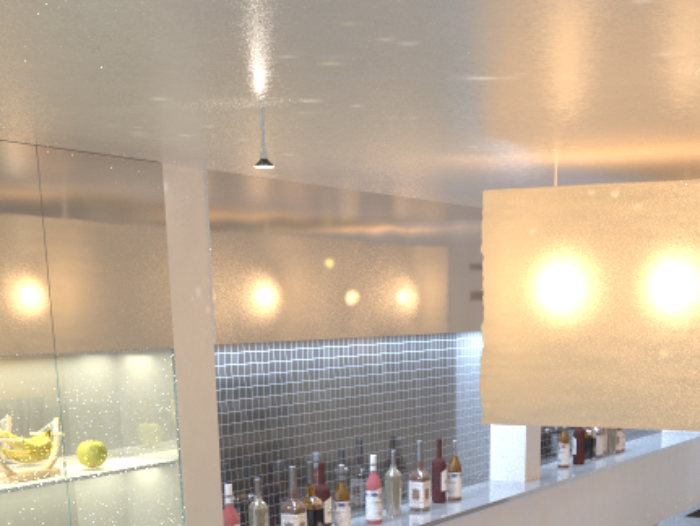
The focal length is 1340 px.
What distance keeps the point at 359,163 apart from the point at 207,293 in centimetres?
40

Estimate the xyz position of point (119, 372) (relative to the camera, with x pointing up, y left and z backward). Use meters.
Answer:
(-0.20, 0.43, -2.62)

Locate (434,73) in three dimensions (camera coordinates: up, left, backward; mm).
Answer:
(207, -102, -1777)

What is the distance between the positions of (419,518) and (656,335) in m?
1.30

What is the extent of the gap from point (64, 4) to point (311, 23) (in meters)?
0.24

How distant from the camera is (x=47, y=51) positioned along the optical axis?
162cm

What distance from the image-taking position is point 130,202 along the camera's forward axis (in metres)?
2.69

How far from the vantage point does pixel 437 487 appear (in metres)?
3.92

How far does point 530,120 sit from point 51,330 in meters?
0.89

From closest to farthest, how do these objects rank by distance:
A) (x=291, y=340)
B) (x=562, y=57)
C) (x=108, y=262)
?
(x=562, y=57) < (x=108, y=262) < (x=291, y=340)

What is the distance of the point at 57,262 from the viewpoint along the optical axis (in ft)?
8.20

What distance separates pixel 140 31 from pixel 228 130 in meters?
0.79

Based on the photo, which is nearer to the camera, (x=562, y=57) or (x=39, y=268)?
(x=562, y=57)

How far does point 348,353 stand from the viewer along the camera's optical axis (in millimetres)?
3653

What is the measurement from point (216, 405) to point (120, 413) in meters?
0.33

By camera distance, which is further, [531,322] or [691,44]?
[531,322]

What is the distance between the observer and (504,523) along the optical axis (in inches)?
159

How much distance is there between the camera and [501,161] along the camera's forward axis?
281 cm

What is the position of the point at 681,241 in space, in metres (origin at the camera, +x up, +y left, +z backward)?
(0.03, -0.57, -2.47)

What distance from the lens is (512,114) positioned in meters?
2.14

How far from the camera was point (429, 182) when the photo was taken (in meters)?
3.26

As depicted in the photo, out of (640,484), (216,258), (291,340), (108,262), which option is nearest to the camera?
(108,262)

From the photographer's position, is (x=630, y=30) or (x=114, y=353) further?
(x=114, y=353)
